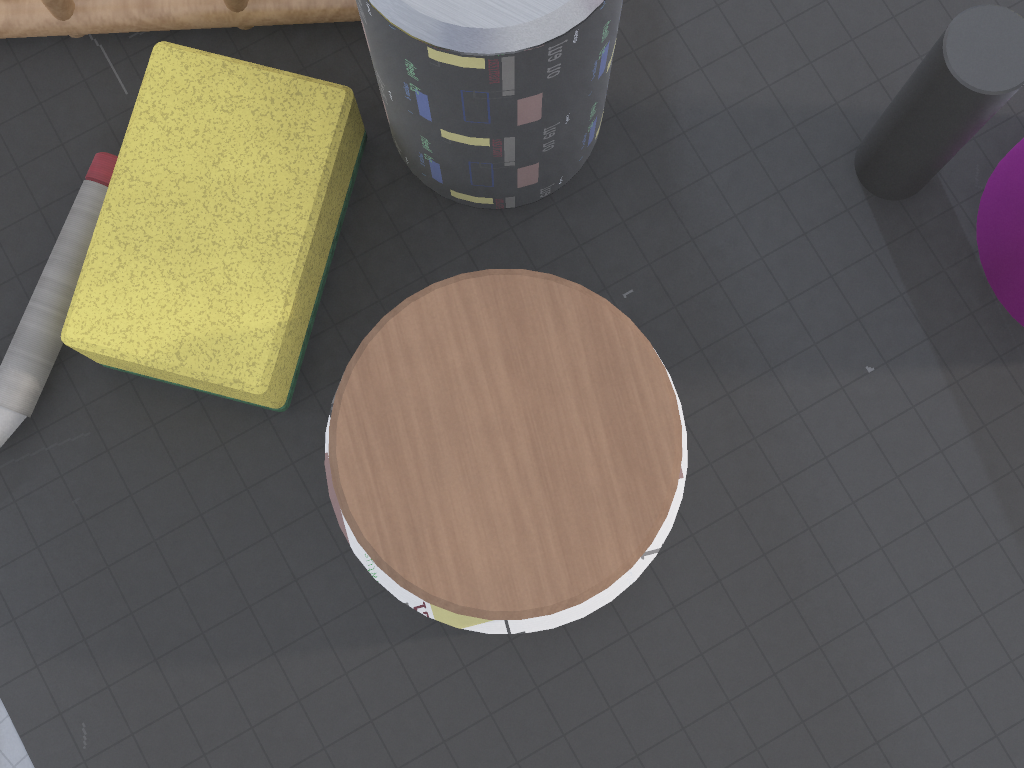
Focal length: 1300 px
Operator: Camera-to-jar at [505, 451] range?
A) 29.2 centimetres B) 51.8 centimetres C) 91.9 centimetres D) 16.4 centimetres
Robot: A)
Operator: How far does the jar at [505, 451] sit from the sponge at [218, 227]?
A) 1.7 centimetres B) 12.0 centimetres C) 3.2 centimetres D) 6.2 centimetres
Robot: B)
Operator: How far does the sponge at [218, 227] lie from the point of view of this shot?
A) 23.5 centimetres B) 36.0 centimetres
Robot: B)
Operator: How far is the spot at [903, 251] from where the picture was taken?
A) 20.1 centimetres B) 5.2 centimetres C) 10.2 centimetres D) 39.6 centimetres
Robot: D)
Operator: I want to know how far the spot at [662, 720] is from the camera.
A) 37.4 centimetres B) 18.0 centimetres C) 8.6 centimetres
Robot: A)
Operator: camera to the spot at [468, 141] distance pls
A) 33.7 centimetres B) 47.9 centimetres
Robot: A)
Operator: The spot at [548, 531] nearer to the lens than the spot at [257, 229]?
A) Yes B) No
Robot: A)
